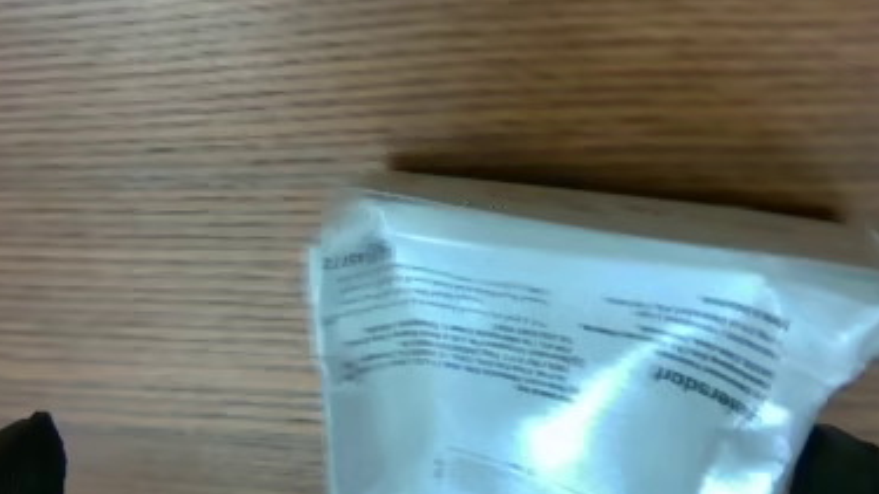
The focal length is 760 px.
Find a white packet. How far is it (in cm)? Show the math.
Position in the image: (591, 347)
Opposite edges: (324, 388), (833, 388)
Size in pixels = 833 - 324 = 509 px
Actual size ~ 7.1 cm
Depth = focal length * actual size / size in pixels = 760 * 7.1 / 509 = 10.6 cm
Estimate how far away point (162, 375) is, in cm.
15.1
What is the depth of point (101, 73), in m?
0.131
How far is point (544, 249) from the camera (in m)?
0.099
